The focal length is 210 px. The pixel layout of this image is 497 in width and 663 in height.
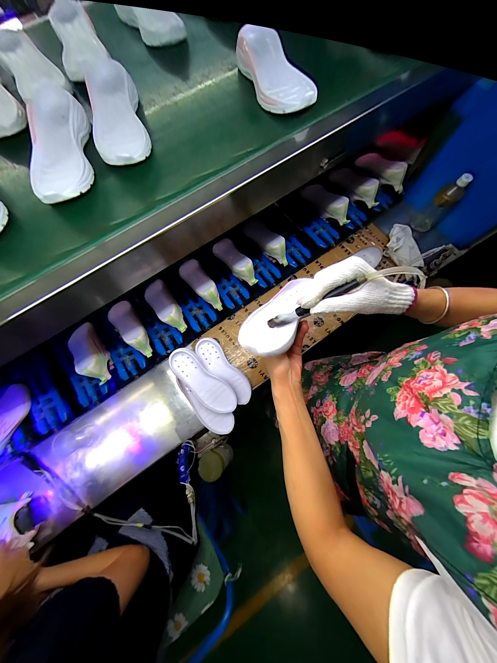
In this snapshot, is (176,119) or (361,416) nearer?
(361,416)

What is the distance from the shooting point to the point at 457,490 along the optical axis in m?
0.132

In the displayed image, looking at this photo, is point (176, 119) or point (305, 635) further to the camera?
point (305, 635)

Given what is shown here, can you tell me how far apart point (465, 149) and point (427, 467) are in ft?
2.240

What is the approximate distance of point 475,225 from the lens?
561mm

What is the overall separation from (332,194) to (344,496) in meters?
0.894

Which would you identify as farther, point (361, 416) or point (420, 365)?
point (361, 416)

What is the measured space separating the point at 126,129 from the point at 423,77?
1.657ft

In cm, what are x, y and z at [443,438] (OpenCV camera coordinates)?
(15.3, 8.4, 16.4)

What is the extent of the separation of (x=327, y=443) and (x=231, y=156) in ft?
1.755

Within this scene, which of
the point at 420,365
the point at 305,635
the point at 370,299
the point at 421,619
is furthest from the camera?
the point at 305,635

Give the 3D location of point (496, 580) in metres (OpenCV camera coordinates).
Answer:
(0.117, 0.117, 0.099)

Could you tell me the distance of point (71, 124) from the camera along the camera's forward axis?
1.112 feet

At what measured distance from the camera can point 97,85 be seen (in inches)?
14.52

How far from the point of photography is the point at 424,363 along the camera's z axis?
0.211 m

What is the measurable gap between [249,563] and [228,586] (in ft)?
1.377

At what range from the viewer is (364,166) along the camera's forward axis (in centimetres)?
76.0

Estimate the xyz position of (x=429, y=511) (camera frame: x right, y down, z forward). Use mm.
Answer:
(119, 118, 137)

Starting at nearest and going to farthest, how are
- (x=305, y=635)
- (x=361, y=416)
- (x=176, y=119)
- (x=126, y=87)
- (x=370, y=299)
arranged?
(x=361, y=416) < (x=370, y=299) < (x=126, y=87) < (x=176, y=119) < (x=305, y=635)

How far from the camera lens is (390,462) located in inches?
7.12

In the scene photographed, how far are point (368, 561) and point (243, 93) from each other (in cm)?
73.8

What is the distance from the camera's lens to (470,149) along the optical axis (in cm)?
46.1

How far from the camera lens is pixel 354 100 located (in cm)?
34.9
